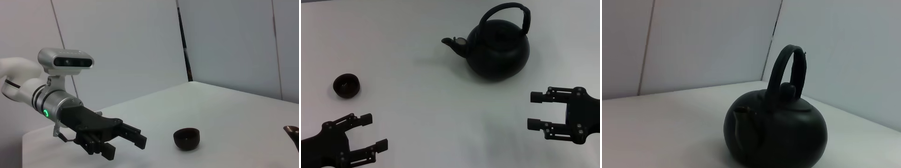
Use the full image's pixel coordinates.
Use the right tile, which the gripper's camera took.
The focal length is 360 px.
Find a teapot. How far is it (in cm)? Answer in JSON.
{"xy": [775, 132], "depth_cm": 40.7}
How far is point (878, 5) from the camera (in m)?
0.795
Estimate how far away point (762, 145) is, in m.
0.406
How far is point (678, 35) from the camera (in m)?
0.618
